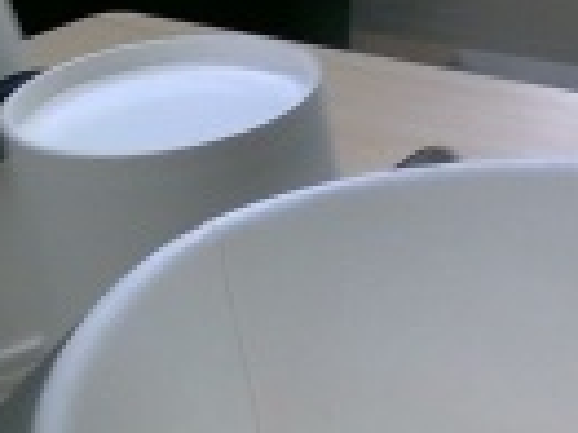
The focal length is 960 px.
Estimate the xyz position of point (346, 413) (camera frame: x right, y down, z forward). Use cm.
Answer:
(0.6, 1.9, 9.3)

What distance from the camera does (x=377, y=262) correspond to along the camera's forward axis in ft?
0.298

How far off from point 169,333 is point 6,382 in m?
0.178

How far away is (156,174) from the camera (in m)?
0.149

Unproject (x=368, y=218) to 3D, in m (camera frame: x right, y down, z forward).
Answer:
(0.008, 0.000, 0.090)

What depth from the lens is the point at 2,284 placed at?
242 mm

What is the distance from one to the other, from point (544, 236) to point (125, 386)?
4.1cm

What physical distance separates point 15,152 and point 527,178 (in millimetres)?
98

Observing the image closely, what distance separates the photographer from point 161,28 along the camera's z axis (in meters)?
0.685

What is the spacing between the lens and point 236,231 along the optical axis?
8.8 centimetres

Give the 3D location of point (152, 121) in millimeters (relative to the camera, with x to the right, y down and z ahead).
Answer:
(-21, -15, 160)

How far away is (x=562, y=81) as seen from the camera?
1710 millimetres

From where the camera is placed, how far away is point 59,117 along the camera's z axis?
0.545ft

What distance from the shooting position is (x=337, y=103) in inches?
21.32

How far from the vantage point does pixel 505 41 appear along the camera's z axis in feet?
5.758
